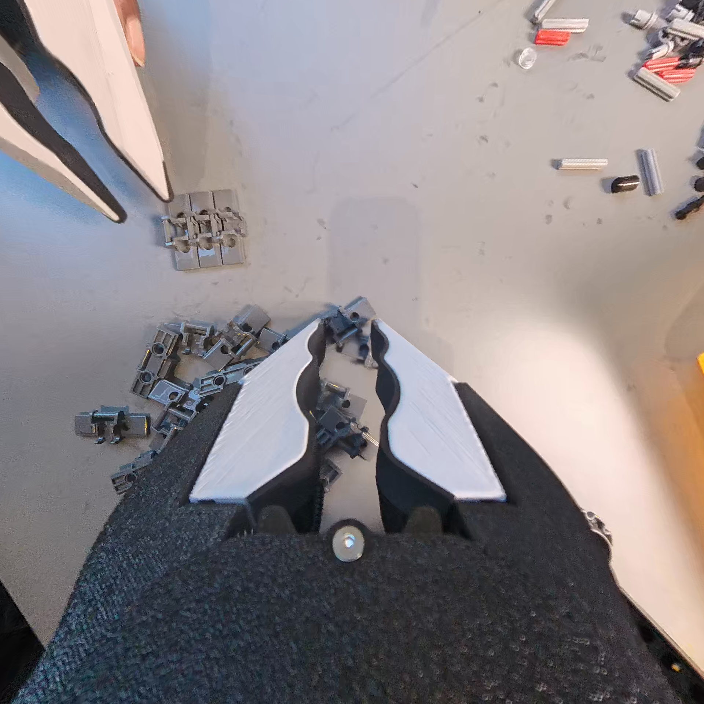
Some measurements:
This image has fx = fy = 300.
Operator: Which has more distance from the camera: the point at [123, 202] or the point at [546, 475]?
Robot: the point at [123, 202]
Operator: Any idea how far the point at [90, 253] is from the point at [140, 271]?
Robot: 28mm
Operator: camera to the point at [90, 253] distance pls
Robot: 157mm
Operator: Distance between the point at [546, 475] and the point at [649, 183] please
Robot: 184mm
